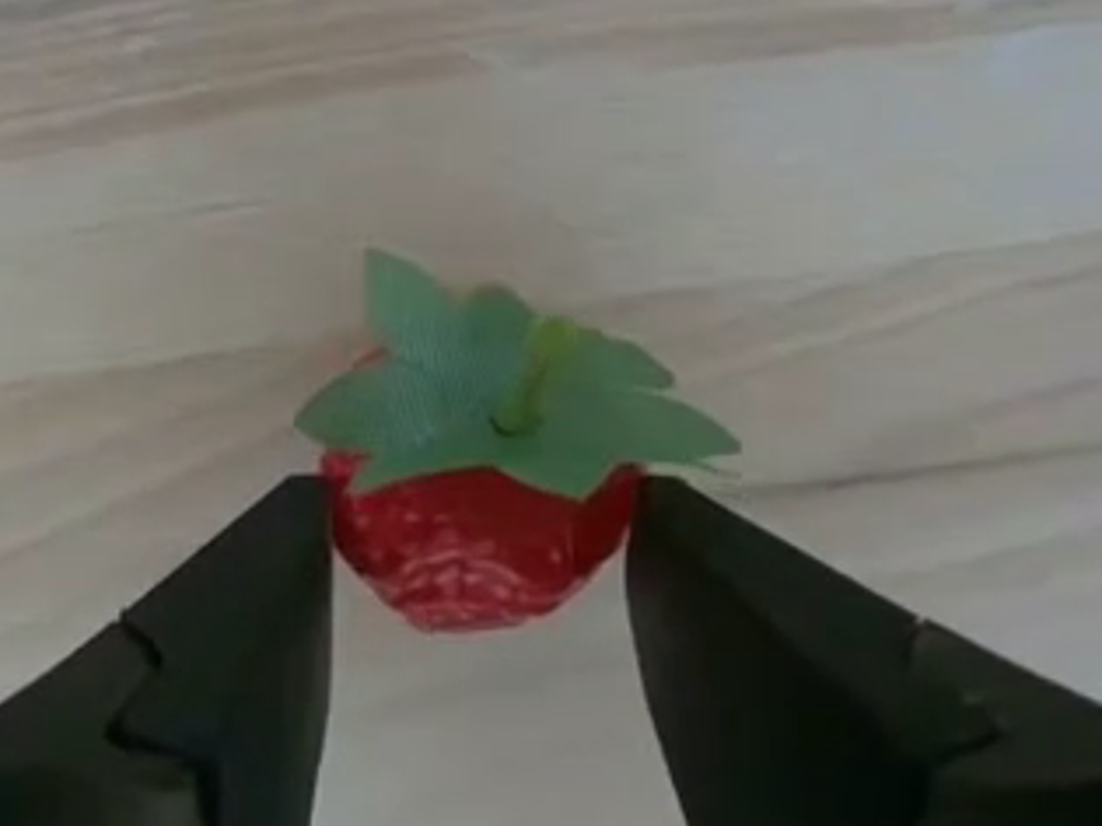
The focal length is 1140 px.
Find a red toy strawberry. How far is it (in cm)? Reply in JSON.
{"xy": [498, 421], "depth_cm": 10.7}
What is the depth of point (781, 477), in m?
0.134
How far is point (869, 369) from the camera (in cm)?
13.2
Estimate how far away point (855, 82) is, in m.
0.123
